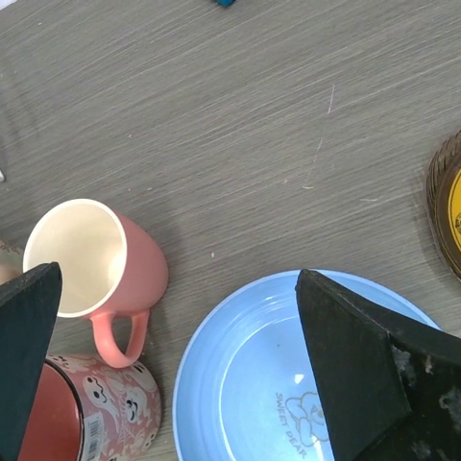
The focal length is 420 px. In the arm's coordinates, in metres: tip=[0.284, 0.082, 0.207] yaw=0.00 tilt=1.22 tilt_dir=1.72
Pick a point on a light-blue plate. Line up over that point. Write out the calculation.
Light-blue plate: pixel (248, 412)
Spot straight below the gripper: (272, 322)
Error right in the image: about -0.023 m
Error up in the image: about -0.064 m
Image right, in the arm's axes = (cos(yaw), sin(yaw)) = (cos(0.00), sin(0.00)) = (1.000, 0.000)
Image up, in the arm's axes = (-sin(yaw), cos(yaw)) = (0.000, 1.000)
Move = error right * image right + error up * image up = -0.023 * (1.000, 0.000) + (-0.064) * (0.000, 1.000) = (-0.023, -0.064) m
New position = tip + move = (0.284, 0.082) + (-0.023, -0.064) = (0.261, 0.018) m
Distance to move = sqrt((-0.023)^2 + (-0.064)^2) = 0.068 m
Lined up before moving (within 0.02 m)? 0.068 >= 0.02, so no
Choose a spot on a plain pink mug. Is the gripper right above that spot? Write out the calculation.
Plain pink mug: pixel (106, 254)
Spot straight below the gripper: (272, 322)
Error right in the image: about -0.138 m
Error up in the image: about 0.063 m
Image right, in the arm's axes = (cos(yaw), sin(yaw)) = (cos(0.00), sin(0.00)) = (1.000, 0.000)
Image up, in the arm's axes = (-sin(yaw), cos(yaw)) = (0.000, 1.000)
Move = error right * image right + error up * image up = -0.138 * (1.000, 0.000) + 0.063 * (0.000, 1.000) = (-0.138, 0.063) m
New position = tip + move = (0.284, 0.082) + (-0.138, 0.063) = (0.146, 0.145) m
Distance to move = sqrt((-0.138)^2 + 0.063^2) = 0.152 m
Lined up (within 0.02 m)? 0.152 >= 0.02, so no
